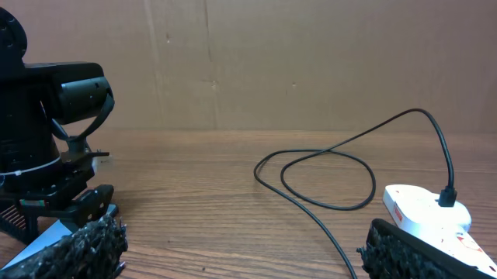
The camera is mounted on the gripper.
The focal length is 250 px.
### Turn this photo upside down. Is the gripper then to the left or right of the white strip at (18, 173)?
Left

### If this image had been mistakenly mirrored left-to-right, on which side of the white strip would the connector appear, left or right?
Left

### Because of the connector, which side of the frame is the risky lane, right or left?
Right

